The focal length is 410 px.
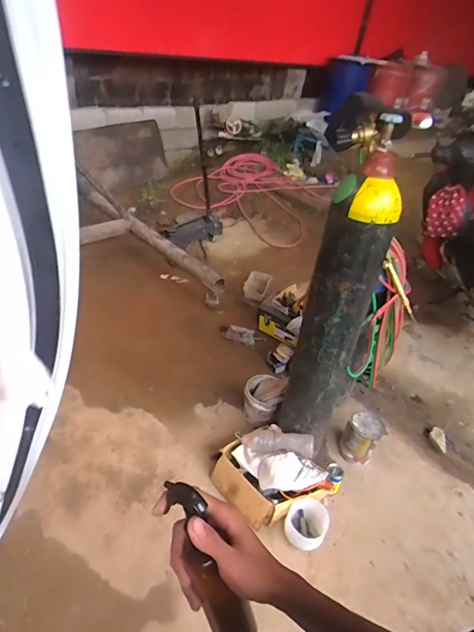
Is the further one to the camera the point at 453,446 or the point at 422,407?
the point at 422,407

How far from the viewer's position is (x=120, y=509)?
64.02 inches

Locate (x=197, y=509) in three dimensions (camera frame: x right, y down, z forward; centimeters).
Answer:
(-3.6, 17.9, 37.7)

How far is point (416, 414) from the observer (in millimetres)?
1931

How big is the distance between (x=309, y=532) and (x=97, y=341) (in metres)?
1.612

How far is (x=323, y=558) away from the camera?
1.450 metres

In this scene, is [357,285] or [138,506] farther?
[138,506]

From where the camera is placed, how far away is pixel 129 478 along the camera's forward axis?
176.8 centimetres

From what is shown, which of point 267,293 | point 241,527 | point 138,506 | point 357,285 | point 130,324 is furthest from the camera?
point 267,293

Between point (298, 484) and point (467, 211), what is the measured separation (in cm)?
141.7

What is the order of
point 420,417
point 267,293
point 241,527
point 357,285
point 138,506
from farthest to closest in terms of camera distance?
1. point 267,293
2. point 420,417
3. point 138,506
4. point 357,285
5. point 241,527

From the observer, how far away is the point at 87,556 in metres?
1.479

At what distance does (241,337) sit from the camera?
2.554 m

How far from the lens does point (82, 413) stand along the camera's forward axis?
2.183m

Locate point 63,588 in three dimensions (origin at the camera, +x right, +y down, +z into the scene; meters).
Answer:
(-0.600, 0.940, 1.412)

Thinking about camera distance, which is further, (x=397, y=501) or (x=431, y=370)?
(x=431, y=370)

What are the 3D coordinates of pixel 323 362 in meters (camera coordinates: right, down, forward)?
(0.310, 0.168, 1.468)

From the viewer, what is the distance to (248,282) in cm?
291.6

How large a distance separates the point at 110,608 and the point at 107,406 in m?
1.004

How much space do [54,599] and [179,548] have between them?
1.342 meters

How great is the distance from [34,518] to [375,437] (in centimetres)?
138.6

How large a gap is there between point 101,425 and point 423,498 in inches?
59.04

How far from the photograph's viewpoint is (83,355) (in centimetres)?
242.1
